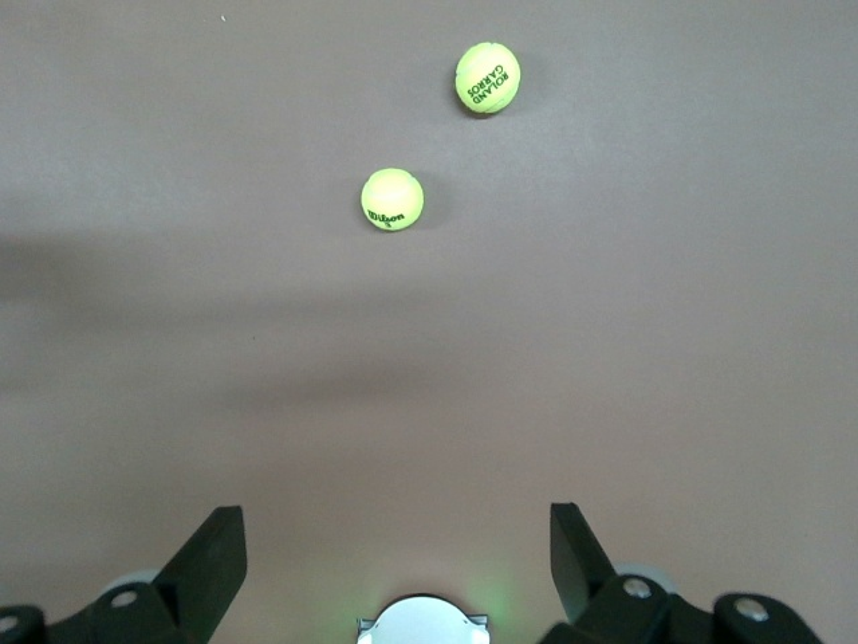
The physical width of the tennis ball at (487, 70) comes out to 2.5 in.
